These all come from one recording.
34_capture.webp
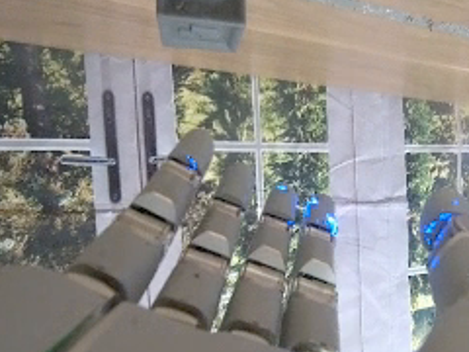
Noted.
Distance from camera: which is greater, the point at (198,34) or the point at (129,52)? The point at (129,52).
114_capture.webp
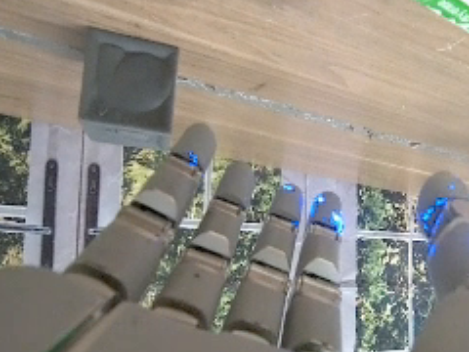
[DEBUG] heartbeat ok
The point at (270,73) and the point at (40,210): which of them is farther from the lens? The point at (40,210).
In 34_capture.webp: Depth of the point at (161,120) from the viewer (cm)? ~59 cm.
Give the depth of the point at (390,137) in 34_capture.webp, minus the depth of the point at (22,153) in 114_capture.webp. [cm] 14 cm.
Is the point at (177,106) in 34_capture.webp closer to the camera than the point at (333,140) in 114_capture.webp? No.
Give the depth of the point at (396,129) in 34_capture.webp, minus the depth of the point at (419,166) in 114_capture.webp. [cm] 16 cm.
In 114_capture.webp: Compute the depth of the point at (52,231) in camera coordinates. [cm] ~56 cm.
